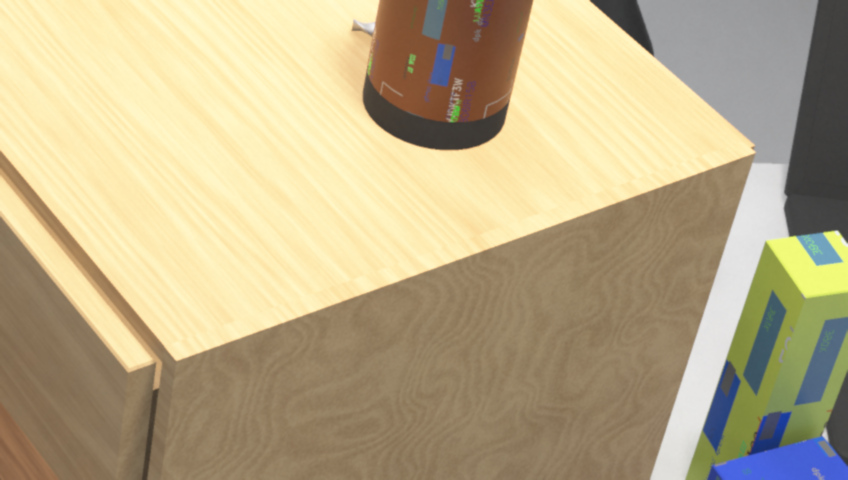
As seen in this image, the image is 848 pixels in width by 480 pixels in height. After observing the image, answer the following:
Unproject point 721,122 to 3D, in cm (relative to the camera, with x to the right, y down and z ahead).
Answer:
(12.8, -5.1, 101.8)

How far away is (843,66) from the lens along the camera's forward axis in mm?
1498

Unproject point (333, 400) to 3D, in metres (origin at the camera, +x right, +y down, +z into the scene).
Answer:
(-0.035, 0.063, 0.928)

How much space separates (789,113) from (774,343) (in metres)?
1.782

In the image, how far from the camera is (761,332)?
3.963ft

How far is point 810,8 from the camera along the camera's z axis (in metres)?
3.136

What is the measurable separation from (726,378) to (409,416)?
1.066 feet

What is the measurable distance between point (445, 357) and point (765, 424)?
1.039ft

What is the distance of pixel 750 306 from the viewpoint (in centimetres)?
121.5

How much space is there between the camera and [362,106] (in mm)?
985

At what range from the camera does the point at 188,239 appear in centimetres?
90.3

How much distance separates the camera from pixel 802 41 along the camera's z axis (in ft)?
10.082

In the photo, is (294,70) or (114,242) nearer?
(114,242)

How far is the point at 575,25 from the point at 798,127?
0.482 meters

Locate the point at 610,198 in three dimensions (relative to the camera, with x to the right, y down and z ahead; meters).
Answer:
(0.076, -0.017, 0.964)

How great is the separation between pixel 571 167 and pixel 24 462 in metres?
0.299

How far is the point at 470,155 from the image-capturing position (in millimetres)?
971

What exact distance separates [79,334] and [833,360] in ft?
1.531

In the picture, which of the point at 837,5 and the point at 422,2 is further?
the point at 837,5

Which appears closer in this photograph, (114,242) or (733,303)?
(114,242)

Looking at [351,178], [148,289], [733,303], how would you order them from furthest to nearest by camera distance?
1. [733,303]
2. [351,178]
3. [148,289]

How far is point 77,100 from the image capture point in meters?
0.957

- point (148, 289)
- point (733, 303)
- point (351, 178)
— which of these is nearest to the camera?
point (148, 289)
